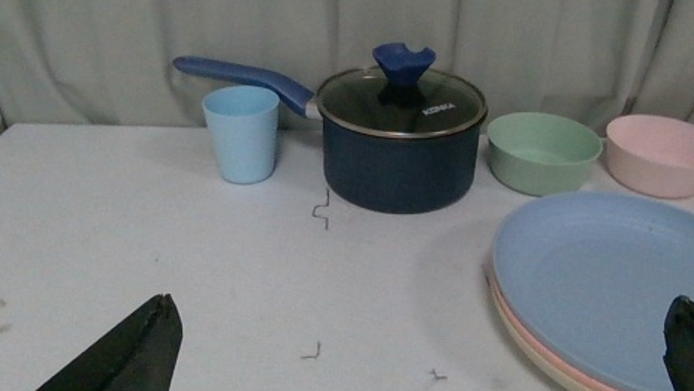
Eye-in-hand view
Q: How far ahead of the fingertips, along the gripper's axis, is the blue plate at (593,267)?
(A) 198mm (B) 310mm (C) 761mm (D) 486mm
A: (B)
Q: Checking alignment with the blue plate: does the arm go left or right?
(A) left (B) right
A: (B)
